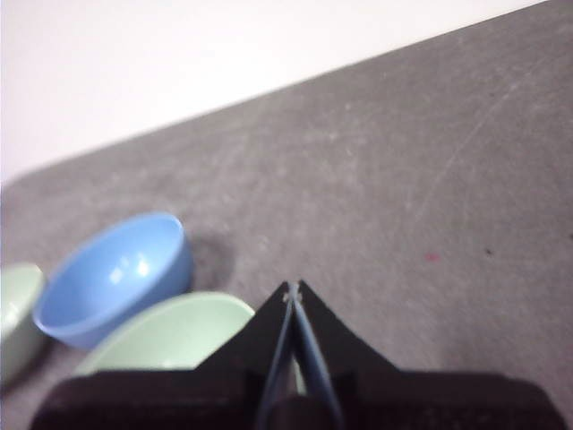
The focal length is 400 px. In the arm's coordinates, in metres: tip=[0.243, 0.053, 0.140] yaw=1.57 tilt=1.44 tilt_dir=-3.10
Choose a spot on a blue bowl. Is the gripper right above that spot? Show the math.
Blue bowl: at (117, 277)
Going straight down, the gripper lands: below the picture
Gap right in the picture: about -0.217 m
Gap up in the picture: about 0.215 m
Picture right, in the arm's axes = (cos(yaw), sin(yaw)) = (cos(1.57), sin(1.57)) = (0.001, 1.000)
Picture up, in the arm's axes = (-sin(yaw), cos(yaw)) = (-1.000, 0.001)
Move = gap right * picture right + gap up * picture up = -0.217 * (0.001, 1.000) + 0.215 * (-1.000, 0.001) = (-0.215, -0.217) m
Goal = tip + move = (0.243, 0.053) + (-0.215, -0.217) = (0.028, -0.164) m
Distance to move = sqrt((-0.215)^2 + (-0.217)^2) = 0.305 m
Lined up (within 0.02 m)? 0.305 >= 0.02, so no
